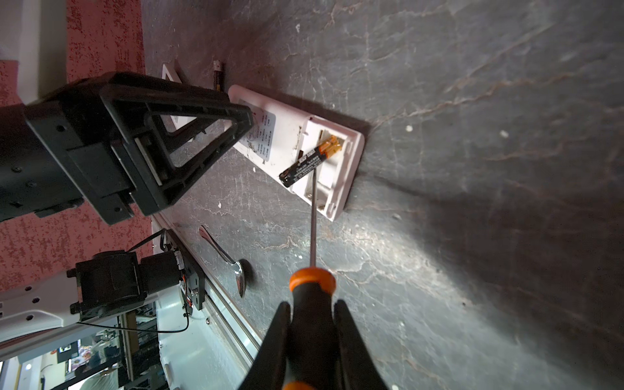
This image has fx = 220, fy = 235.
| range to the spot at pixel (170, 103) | 12.3 centimeters |
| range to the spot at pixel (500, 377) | 9.9 centimeters |
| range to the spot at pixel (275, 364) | 6.5 centimeters |
